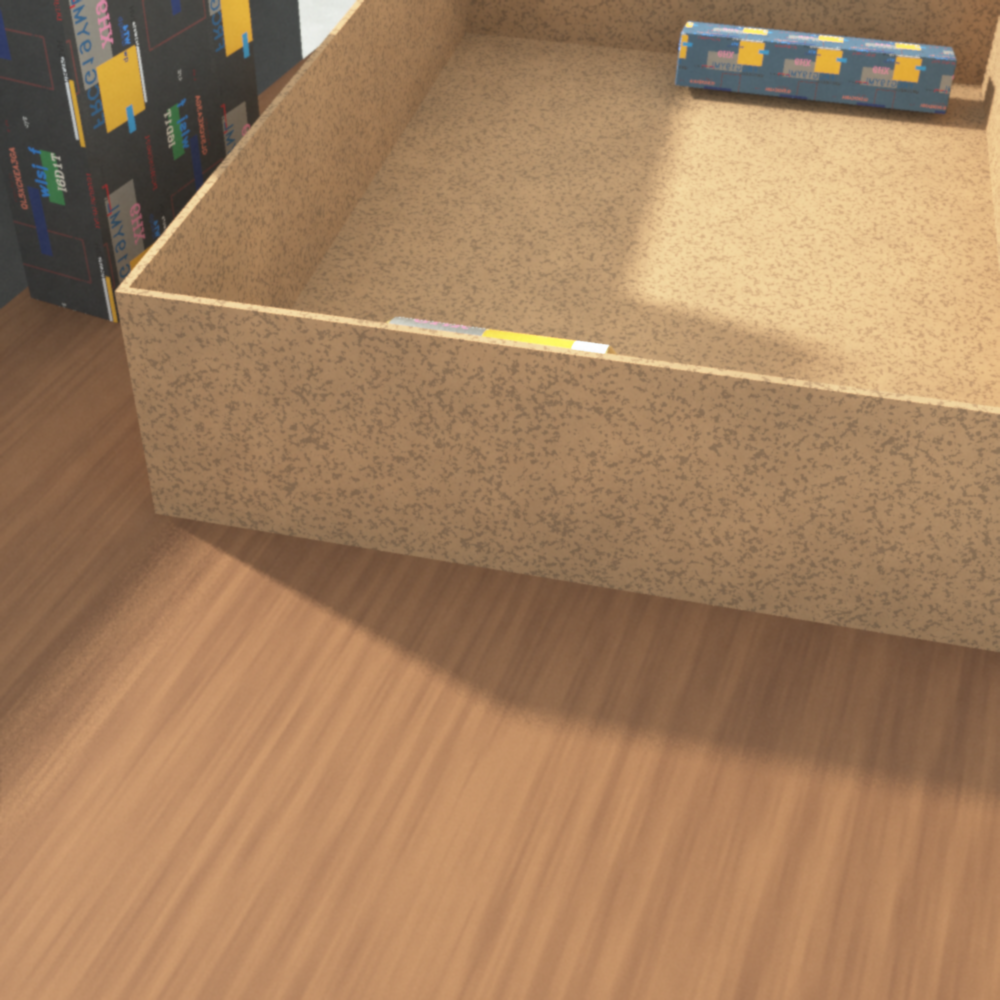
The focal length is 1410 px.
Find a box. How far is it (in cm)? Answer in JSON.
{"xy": [816, 67], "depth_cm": 98.7}
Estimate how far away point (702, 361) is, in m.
0.758
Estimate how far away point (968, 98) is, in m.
1.025
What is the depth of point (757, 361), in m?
0.759
